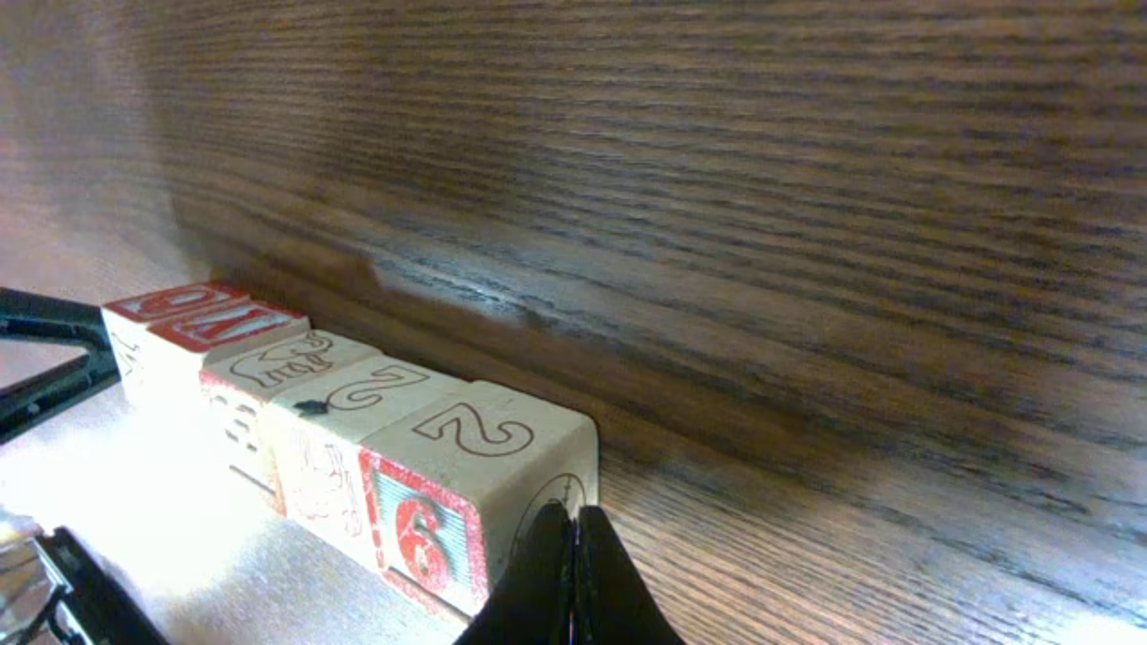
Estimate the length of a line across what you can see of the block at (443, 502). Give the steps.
Actual span ≈ 4.0 cm
Edges: (381, 560), (552, 405)
Span in the image = √((552 − 381)² + (560 − 405)²) = 231 px
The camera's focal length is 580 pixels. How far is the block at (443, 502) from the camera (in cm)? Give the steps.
Distance = focal length × actual span ÷ span in the image = 580 × 4.0 ÷ 231 = 10.0 cm
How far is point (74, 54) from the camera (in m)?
0.199
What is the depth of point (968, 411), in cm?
7.0
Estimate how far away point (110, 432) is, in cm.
32.3
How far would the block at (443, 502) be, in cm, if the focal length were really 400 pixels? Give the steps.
Distance = focal length × actual span ÷ span in the image = 400 × 4.0 ÷ 231 = 6.9 cm
